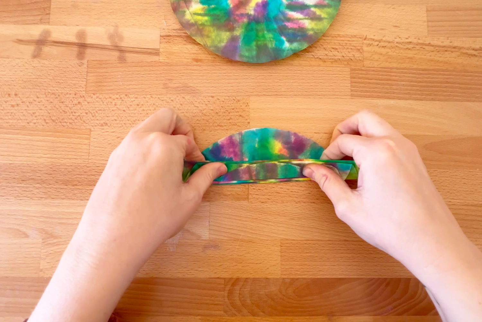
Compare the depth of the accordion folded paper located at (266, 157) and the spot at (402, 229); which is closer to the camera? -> the spot at (402, 229)
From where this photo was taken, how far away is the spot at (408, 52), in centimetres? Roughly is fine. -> 50 centimetres
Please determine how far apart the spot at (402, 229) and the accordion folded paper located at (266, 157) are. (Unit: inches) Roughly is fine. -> 7 inches
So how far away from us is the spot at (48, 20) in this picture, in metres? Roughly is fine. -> 0.49 metres
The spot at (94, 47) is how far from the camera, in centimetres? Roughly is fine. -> 48 centimetres
